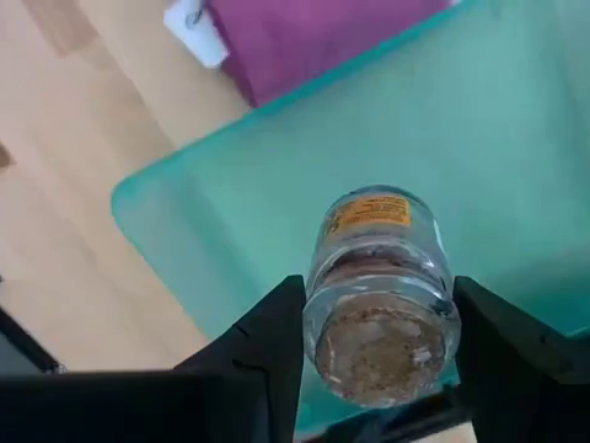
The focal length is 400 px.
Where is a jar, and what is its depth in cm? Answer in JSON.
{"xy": [380, 315], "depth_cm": 8.3}
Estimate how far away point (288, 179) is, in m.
0.25
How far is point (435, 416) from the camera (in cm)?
31.2
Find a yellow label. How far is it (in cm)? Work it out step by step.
Location: (377, 208)
Edges: (331, 217), (408, 208)
Apparent span = sqrt((408 - 331)^2 + (217 - 208)^2) = 78 px
True span: about 2.2 cm
Depth = focal length * true span / apparent span = 400 * 2.2 / 78 = 11.3 cm
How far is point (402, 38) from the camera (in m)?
0.22
